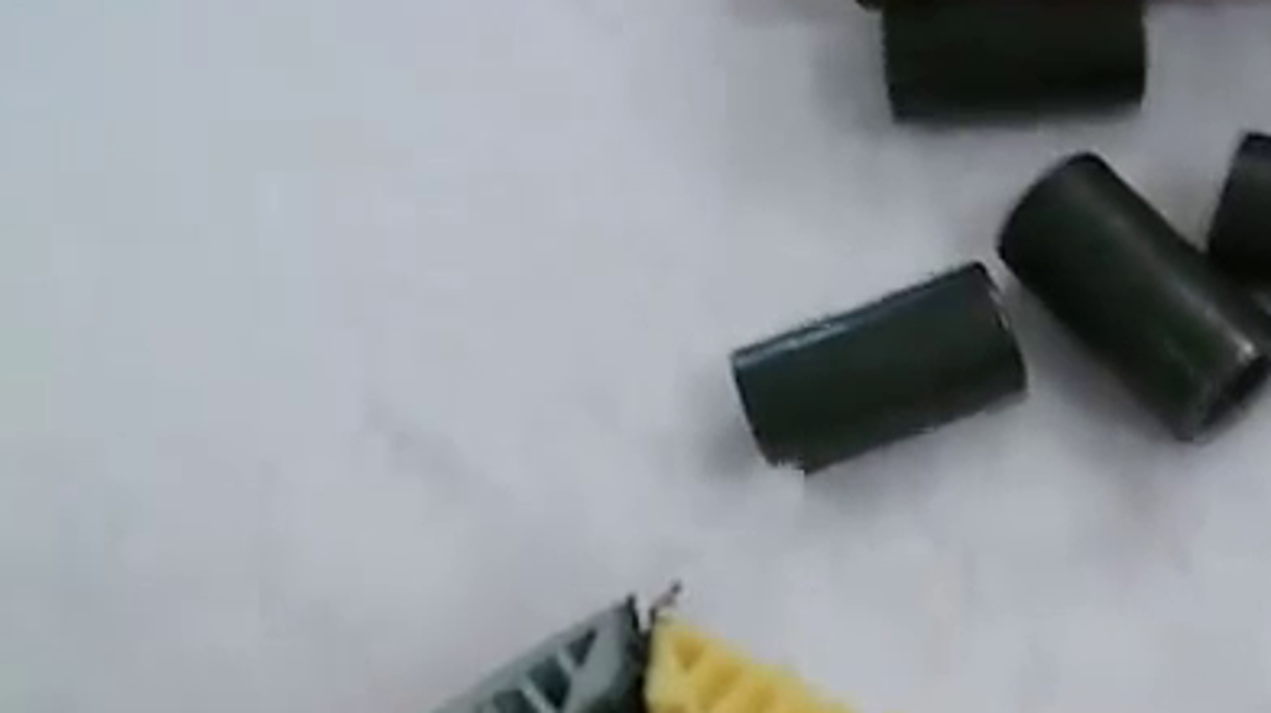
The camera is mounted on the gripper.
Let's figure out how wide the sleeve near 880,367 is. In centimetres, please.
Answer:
~1.7 centimetres
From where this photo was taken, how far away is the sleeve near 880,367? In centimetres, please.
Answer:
~17.7 centimetres
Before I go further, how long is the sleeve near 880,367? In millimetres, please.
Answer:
~33 millimetres
